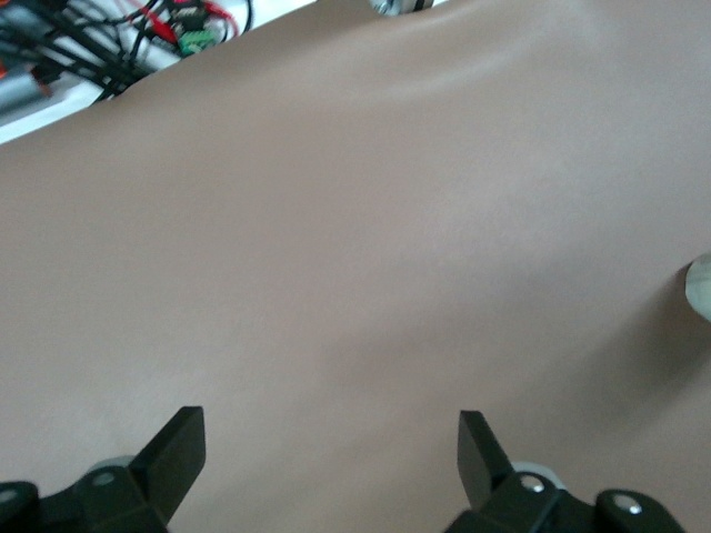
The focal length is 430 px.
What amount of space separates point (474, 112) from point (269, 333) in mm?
281

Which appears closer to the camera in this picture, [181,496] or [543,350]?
[181,496]

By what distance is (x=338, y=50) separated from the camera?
408mm

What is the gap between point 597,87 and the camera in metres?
0.42

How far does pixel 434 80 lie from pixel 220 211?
0.777 feet

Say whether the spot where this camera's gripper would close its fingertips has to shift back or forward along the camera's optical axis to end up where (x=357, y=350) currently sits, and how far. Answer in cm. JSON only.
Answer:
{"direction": "forward", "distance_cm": 20.7}

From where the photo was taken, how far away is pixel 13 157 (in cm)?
37.3

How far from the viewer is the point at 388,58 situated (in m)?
0.41

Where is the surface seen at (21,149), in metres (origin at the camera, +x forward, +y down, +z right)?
(0.375, -0.107, -0.296)

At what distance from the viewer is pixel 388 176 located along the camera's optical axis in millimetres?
395

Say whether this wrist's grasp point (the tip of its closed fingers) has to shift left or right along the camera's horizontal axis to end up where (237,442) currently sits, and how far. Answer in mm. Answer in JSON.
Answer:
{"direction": "left", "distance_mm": 90}

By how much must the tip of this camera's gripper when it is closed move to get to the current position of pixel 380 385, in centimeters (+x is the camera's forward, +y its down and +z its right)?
(20.4, 3.6, 2.9)

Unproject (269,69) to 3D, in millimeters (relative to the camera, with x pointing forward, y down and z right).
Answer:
(401, -189, -84)

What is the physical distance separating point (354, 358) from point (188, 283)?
0.514 feet

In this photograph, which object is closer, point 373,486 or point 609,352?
point 373,486

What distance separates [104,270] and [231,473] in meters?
0.20

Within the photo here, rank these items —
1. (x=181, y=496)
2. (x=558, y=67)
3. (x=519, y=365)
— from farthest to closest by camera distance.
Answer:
(x=558, y=67)
(x=519, y=365)
(x=181, y=496)

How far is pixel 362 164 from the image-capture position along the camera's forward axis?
0.40 m

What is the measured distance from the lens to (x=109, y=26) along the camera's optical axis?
0.39 meters

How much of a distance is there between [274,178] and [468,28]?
243 mm

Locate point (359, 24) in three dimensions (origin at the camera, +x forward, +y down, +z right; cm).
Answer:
(41.3, -23.8, 0.0)

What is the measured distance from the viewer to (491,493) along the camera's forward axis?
0.364 feet

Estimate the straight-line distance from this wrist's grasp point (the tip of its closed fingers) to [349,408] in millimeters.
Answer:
207

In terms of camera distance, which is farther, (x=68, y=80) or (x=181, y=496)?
(x=68, y=80)

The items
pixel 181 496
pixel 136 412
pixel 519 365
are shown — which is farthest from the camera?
pixel 519 365

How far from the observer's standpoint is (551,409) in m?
0.38

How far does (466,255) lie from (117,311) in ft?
1.00
